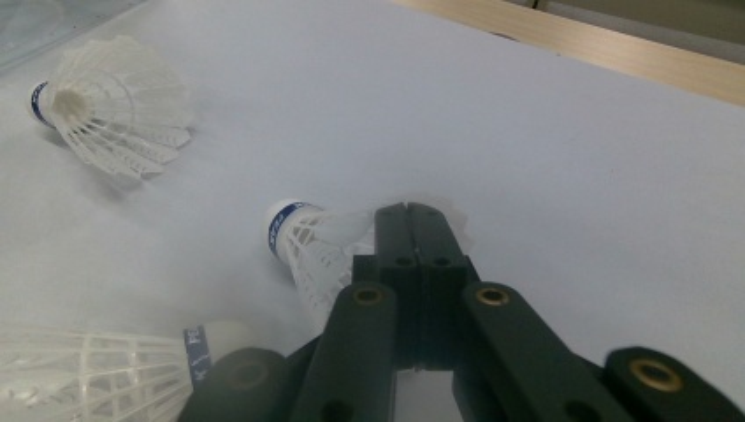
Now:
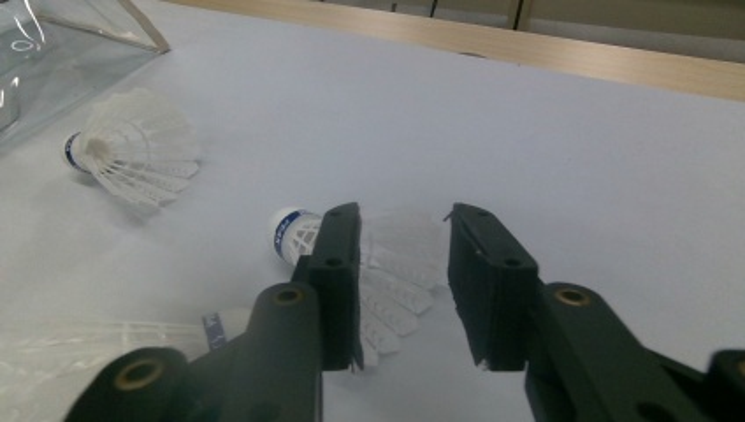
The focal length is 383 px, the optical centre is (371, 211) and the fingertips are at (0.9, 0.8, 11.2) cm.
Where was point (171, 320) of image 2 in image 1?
[147, 329]
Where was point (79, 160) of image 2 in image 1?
[47, 115]
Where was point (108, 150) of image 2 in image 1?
[84, 105]
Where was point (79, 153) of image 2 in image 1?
[47, 107]
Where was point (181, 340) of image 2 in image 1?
[156, 361]
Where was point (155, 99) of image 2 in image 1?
[143, 51]
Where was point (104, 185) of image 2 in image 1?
[75, 150]
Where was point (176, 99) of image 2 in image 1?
[169, 52]
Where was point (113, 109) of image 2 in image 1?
[91, 58]
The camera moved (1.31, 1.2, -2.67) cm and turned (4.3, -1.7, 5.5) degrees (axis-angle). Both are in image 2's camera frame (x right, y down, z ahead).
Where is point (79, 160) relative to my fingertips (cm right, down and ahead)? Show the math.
In image 1: (47, 115)
Lens distortion: small
Corrected for the turn = (47, 115) rotated by (-4.3, 1.7, -5.5) degrees = (64, 177)
Disparity in y = 177 - 160 = 17 px
Pixels from centre = 177 - 211 = -34 px
Depth = (focal length * move down - pixels from centre * move ahead) / disparity = (383 * 1.2 - (-34) * (-2.67)) / 17 = (459.6 - 90.78) / 17 = 368.82 / 17 = 21.7 cm
Right of the camera ≈ -16.7 cm
Down from the camera ≈ -2.9 cm
Offset = (right, down, depth) - fingertips = (-16.7, -2.9, 21.7) - (0.9, 0.8, 11.2) = (-17.6, -3.7, 10.5) cm
Between the fingers? no
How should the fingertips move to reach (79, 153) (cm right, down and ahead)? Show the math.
In image 1: (47, 107)
Lens distortion: small
Corrected for the turn = (47, 107) rotated by (-4.3, 1.7, -5.5) degrees = (64, 169)
Disparity in y = 169 - 153 = 16 px
Pixels from centre = 169 - 211 = -42 px
Depth = (focal length * move down - pixels from centre * move ahead) / disparity = (383 * 1.2 - (-42) * (-2.67)) / 16 = (459.6 - 112.14) / 16 = 347.46 / 16 = 21.7 cm
Right of the camera ≈ -16.7 cm
Down from the camera ≈ -3.3 cm
Offset = (right, down, depth) - fingertips = (-16.7, -3.3, 21.7) - (0.9, 0.8, 11.2) = (-17.6, -4.1, 10.5) cm
Between the fingers? no
